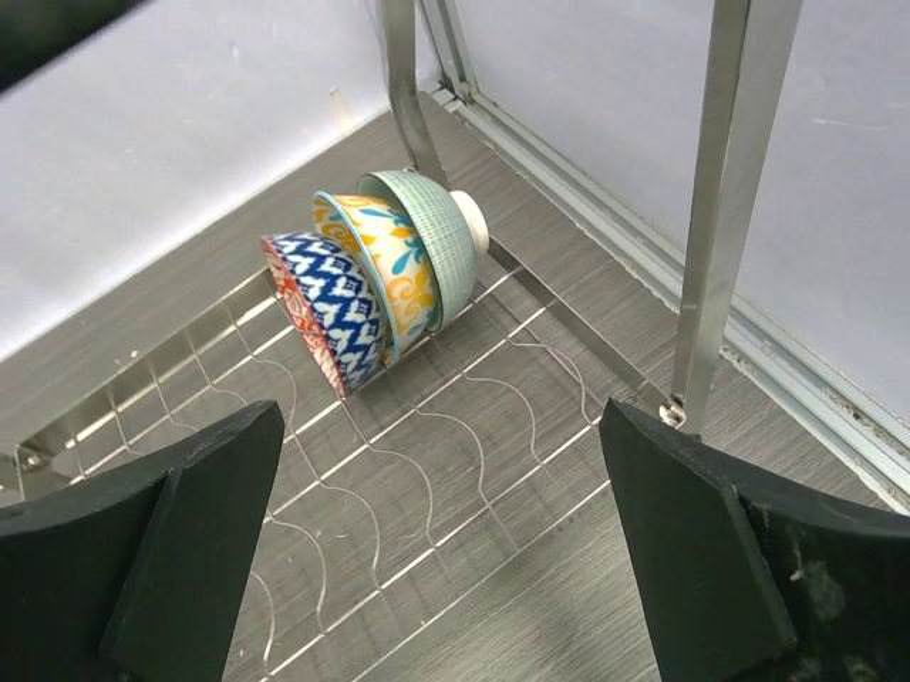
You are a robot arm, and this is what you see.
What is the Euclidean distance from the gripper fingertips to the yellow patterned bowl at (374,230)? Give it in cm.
19.2 cm
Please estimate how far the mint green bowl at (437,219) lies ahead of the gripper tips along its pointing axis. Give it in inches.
7.2 in
